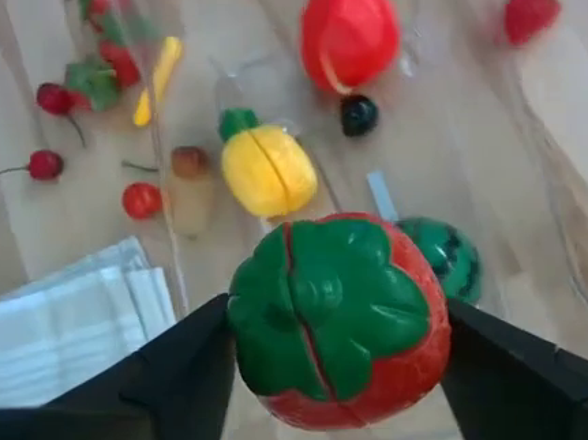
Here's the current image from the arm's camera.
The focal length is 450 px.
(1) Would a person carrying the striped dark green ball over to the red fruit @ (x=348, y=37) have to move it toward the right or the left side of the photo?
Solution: Left.
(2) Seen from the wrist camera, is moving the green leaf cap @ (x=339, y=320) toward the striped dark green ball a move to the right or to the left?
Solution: Right.
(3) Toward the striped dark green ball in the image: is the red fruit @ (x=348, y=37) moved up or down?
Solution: Down.
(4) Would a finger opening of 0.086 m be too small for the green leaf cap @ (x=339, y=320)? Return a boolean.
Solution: False
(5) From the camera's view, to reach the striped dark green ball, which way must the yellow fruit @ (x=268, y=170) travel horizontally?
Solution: Right.
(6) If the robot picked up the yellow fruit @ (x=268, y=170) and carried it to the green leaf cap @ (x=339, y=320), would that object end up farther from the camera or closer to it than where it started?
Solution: Closer.
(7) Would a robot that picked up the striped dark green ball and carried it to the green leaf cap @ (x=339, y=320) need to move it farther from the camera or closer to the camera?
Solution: Closer.
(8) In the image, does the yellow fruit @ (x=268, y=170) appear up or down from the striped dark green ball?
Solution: Up.
